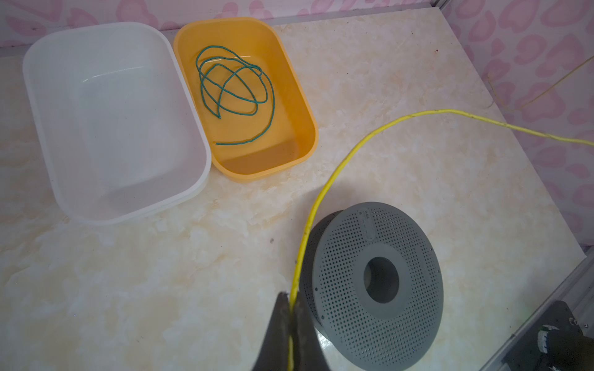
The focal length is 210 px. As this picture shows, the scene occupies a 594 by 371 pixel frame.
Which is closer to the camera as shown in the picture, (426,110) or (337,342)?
(337,342)

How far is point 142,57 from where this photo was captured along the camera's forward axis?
0.318 metres

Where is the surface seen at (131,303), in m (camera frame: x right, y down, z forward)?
(-0.201, 0.140, 0.264)

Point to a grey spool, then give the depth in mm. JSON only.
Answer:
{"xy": [379, 279], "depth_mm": 327}

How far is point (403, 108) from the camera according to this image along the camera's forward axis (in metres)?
0.464

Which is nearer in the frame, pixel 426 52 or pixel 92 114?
pixel 92 114

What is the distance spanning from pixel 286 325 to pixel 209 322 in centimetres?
26.3

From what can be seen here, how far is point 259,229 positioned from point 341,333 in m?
0.167

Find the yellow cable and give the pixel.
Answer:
(322, 193)

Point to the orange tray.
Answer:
(257,168)

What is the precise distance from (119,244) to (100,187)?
78 millimetres

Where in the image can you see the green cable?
(273, 100)

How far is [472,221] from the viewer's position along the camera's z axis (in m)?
0.431

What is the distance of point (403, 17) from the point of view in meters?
0.547

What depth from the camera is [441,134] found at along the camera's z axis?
0.473 meters

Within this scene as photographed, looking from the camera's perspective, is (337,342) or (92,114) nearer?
(337,342)

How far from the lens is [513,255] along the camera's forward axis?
1.428 feet

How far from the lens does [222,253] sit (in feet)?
0.996

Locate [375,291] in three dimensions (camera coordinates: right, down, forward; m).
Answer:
(0.133, 0.152, 0.318)

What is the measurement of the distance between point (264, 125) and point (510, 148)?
0.616 metres

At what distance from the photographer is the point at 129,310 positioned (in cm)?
26.2
